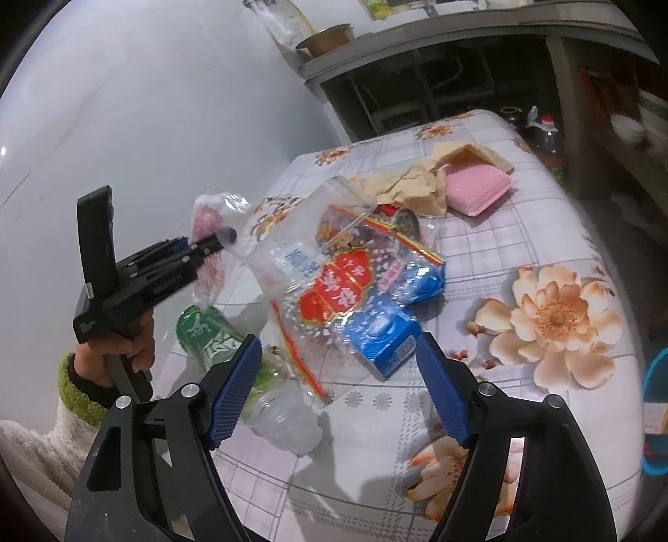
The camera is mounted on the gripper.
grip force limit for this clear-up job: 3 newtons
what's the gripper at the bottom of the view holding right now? nothing, its jaws are open
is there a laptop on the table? no, there's no laptop on the table.
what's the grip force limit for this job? the grip force limit is 3 newtons.
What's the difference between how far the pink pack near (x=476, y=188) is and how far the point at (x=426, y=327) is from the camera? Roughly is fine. About 45 mm.
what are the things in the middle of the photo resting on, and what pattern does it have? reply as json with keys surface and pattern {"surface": "table with a tablecloth", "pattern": "flowers and checks"}
